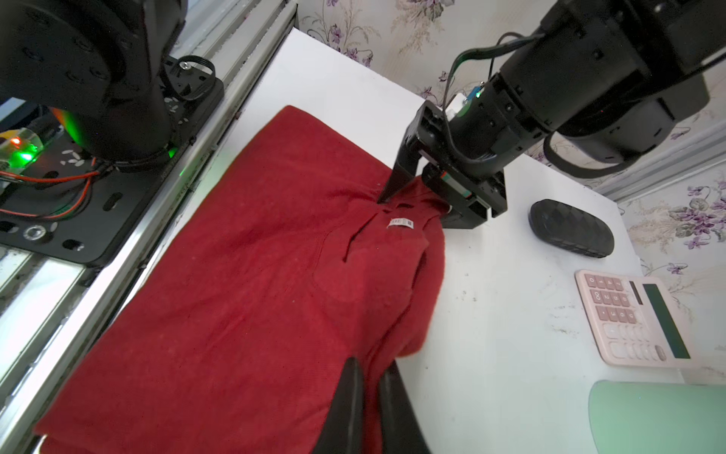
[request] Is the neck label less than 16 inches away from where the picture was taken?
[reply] Yes.
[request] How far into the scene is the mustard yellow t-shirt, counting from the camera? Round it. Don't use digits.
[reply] Not visible.
